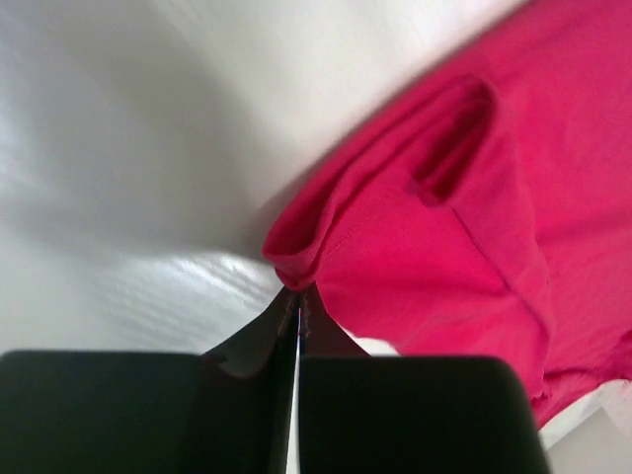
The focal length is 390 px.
> So how far away from us is the shirt at (444, 247) in this picture?
0.180 meters
> So how far away from us is the surface at (472, 378) in this picture?
0.033 meters
> So how far away from us is the surface at (371, 344) in this picture?
0.212 meters
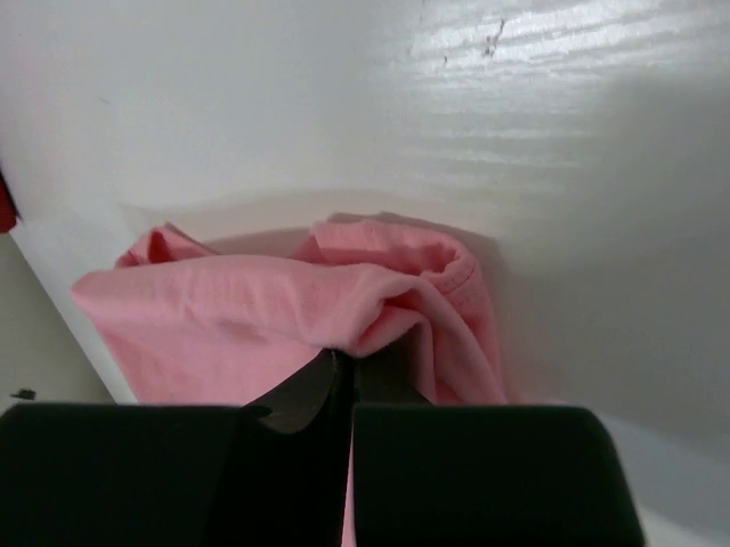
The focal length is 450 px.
> So how far away from us is the salmon t-shirt at (285, 307) in this picture?
0.144 meters
> So how far away from us is the surface at (282, 131) in this picture?
0.136 meters
> So how far away from us is the surface at (396, 214) in this picture?
0.124 meters
